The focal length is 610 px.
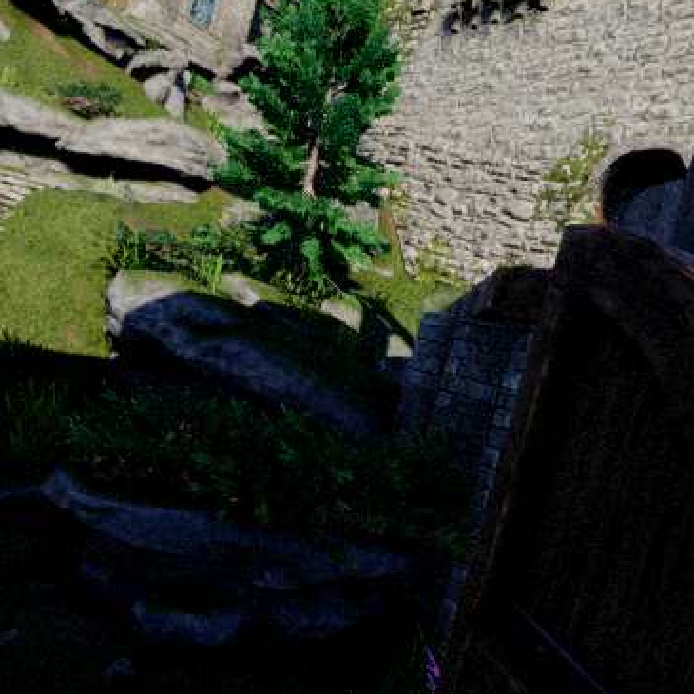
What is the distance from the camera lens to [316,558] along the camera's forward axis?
543cm

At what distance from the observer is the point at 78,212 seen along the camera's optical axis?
42.5 feet

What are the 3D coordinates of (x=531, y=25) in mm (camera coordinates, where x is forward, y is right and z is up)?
(19864, 5910, 10029)

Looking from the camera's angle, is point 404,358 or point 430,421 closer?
point 430,421

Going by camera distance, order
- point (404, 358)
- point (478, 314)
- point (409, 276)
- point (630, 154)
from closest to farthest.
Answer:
point (478, 314)
point (404, 358)
point (630, 154)
point (409, 276)

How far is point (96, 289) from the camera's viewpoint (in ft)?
37.6

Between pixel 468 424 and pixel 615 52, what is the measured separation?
1574 centimetres

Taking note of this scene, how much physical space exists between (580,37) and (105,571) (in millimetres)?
19193

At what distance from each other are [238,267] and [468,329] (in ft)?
22.9

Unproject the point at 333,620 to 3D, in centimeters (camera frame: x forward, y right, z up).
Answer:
(550, -11, -258)

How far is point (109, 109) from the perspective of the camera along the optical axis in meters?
17.7

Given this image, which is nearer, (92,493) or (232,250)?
(92,493)

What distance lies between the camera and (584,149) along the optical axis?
57.3 ft

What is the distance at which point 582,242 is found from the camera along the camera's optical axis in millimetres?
1879

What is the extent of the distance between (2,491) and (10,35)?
2313 cm

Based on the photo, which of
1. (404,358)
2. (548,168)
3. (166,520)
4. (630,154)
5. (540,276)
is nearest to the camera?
(540,276)

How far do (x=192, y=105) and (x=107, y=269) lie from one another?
2328 centimetres

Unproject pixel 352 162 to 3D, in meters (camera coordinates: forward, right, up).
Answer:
(13.96, 0.19, 4.01)

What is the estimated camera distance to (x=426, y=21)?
2363 centimetres

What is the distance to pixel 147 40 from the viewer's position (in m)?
34.7

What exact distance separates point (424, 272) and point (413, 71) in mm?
8821

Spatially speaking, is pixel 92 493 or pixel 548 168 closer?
pixel 92 493

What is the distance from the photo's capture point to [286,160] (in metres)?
12.6
